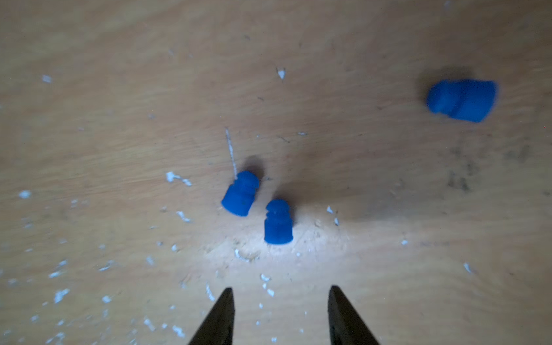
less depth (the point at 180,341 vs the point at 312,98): point at 312,98
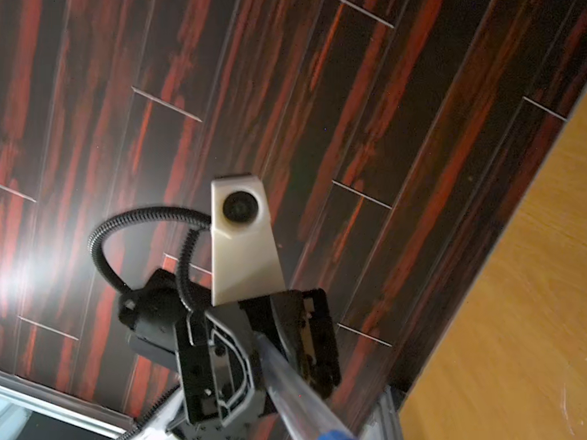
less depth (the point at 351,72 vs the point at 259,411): point at 259,411
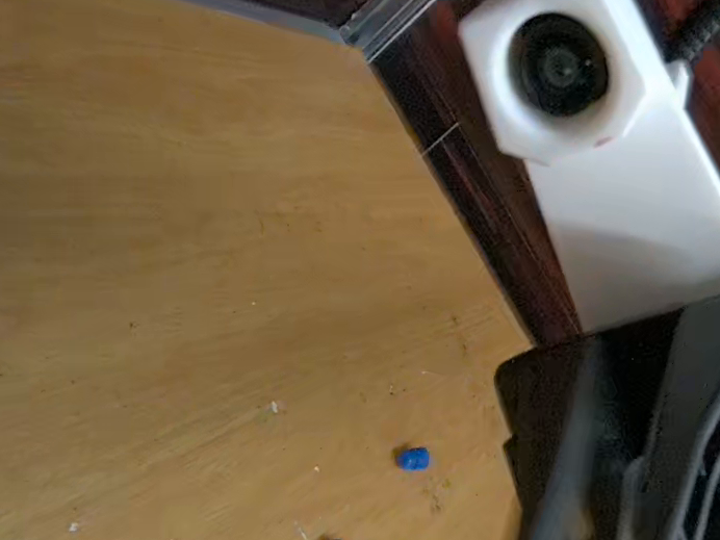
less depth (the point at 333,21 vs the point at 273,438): point at 273,438
